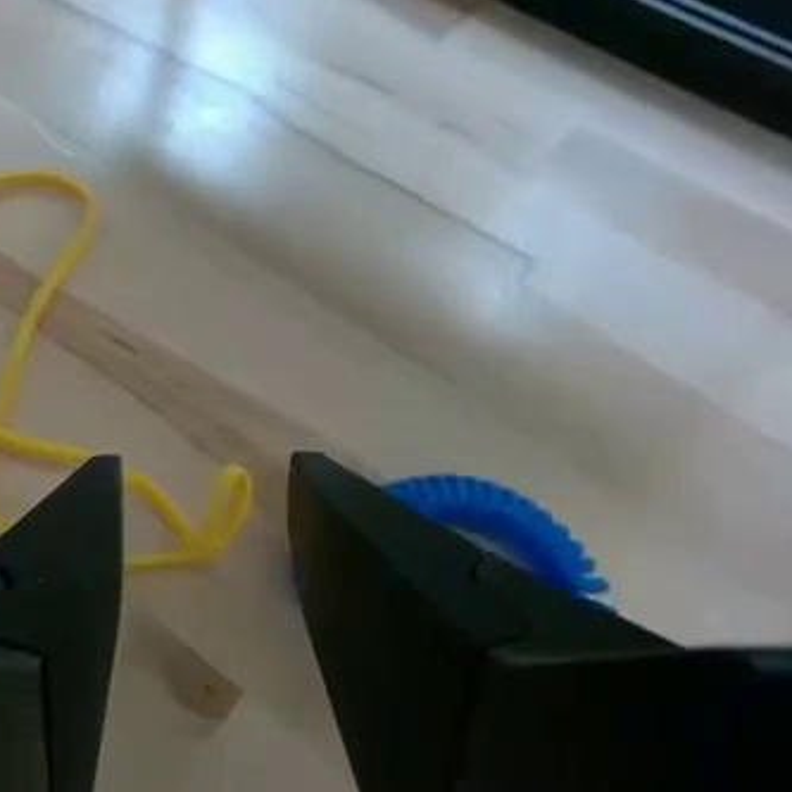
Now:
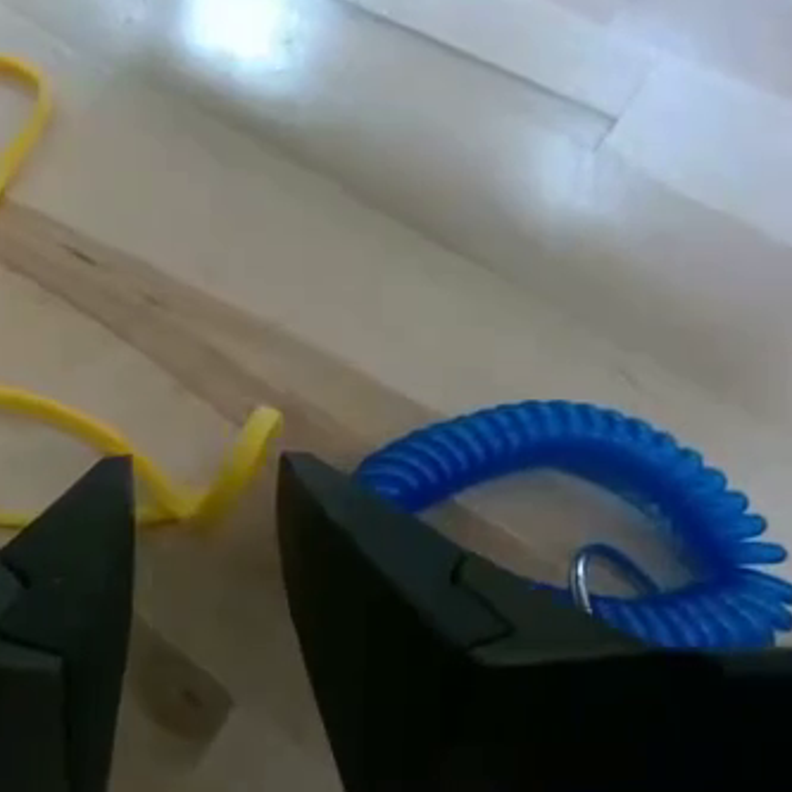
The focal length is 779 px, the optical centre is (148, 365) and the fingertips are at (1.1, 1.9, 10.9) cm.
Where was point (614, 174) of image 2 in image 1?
[533, 306]
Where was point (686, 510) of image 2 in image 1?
[555, 567]
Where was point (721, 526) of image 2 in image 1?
[579, 582]
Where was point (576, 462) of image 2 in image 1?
[474, 524]
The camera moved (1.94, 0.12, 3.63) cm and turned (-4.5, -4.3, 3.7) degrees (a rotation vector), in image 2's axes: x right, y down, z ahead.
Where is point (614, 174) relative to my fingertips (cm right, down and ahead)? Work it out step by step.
Match in image 1: (533, 306)
Lens distortion: small
Without the rotation = (533, 306) rotated by (4.5, 4.3, -3.7) degrees = (606, 212)
Disparity in y = 212 − 174 = 38 px
Pixels from centre = 212 − 365 = -153 px
Depth = (focal length × move down − pixels from centre × move ahead) ÷ disparity = (779 × 0.12 − (-153) × 3.63) ÷ 38 = (93.48 − (-555.39)) ÷ 38 = 648.87 ÷ 38 = 17.1 cm
Right of the camera ≈ 10.4 cm
Down from the camera ≈ -4.2 cm
Offset = (right, down, depth) − fingertips = (10.4, -4.2, 17.1) − (1.1, 1.9, 10.9) = (9.3, -6.1, 6.2) cm
Between the fingers? no
